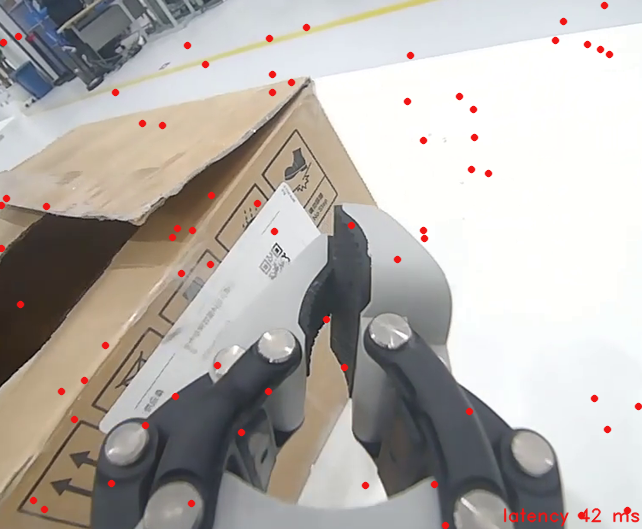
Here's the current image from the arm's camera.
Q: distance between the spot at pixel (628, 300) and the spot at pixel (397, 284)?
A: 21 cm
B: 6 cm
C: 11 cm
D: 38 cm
A: 21 cm
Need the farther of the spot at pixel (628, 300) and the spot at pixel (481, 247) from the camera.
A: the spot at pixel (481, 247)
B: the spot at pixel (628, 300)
A: the spot at pixel (481, 247)
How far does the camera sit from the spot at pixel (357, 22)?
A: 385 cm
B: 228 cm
B: 228 cm
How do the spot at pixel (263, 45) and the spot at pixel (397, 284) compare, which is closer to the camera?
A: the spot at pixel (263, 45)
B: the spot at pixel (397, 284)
B: the spot at pixel (397, 284)
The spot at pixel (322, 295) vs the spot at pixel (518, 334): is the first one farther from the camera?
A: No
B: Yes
A: No
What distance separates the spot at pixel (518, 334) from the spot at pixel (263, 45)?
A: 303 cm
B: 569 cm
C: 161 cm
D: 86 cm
A: 303 cm
